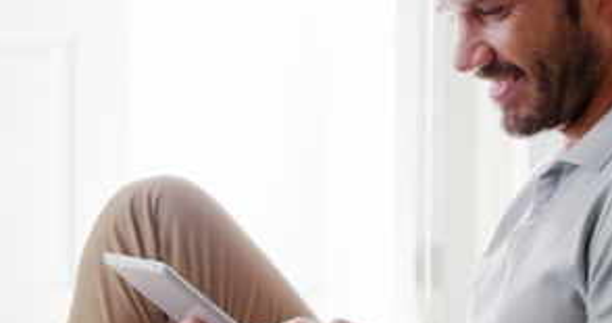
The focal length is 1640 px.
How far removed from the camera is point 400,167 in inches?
145

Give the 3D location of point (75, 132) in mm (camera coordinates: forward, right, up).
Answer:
(3711, -525, 67)

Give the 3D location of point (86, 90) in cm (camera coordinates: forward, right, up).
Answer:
(371, -50, 16)

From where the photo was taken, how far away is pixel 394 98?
12.2 feet

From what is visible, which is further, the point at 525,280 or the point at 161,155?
the point at 161,155

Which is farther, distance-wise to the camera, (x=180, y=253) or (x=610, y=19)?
(x=180, y=253)

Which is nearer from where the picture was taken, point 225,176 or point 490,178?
point 490,178

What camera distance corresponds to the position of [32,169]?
372 cm

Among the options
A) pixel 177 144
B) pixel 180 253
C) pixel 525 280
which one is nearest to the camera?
pixel 525 280

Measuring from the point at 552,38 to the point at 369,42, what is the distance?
117 inches

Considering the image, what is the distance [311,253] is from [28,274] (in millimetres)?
1233

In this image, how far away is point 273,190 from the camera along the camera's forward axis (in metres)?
4.75

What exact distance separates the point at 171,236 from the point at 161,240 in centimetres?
1

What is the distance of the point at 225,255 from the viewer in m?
1.67

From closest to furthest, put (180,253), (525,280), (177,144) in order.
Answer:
(525,280), (180,253), (177,144)

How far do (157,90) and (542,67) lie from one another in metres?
3.44

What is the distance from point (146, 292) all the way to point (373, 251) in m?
2.69

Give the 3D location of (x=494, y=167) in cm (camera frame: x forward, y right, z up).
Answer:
(332, 38, -1)

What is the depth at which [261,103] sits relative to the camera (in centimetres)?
472

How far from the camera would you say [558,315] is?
47.5 inches

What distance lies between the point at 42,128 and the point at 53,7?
10.9 inches

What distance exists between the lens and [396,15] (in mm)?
3578

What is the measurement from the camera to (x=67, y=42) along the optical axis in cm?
372
